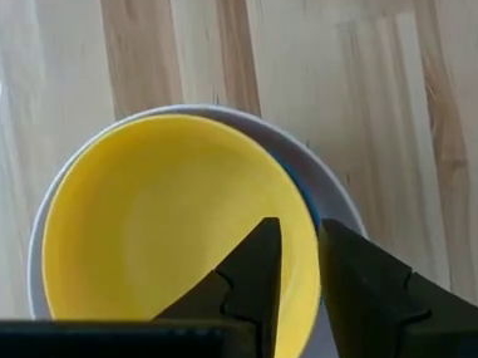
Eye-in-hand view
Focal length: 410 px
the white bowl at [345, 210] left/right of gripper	right
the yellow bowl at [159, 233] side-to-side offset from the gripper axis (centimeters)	left by 6
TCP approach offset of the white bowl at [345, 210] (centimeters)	5
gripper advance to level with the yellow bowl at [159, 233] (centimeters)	7
